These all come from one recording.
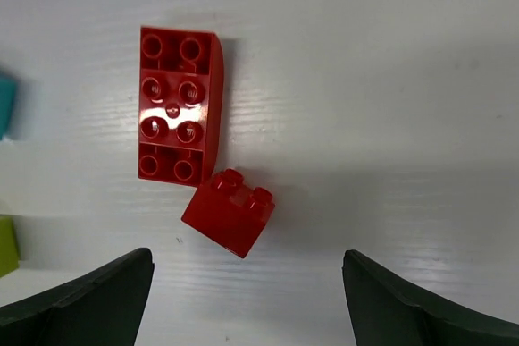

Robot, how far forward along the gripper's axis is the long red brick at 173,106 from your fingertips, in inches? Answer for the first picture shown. approx. 1.7 inches
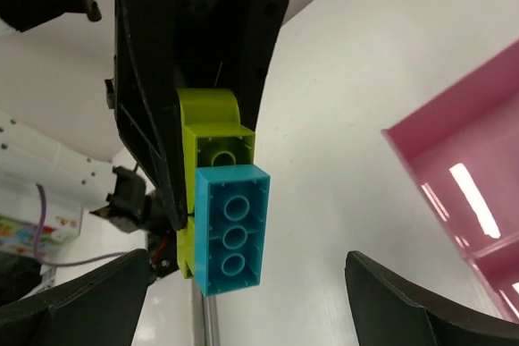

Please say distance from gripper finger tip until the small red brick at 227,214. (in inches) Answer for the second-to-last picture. approx. 0.8 inches
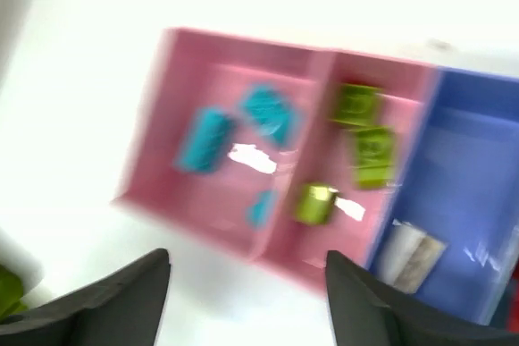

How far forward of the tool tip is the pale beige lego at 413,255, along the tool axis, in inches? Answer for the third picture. approx. 2.4 inches
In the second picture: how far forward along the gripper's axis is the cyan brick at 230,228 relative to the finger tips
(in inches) approx. 0.8 inches
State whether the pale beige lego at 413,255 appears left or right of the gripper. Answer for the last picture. right
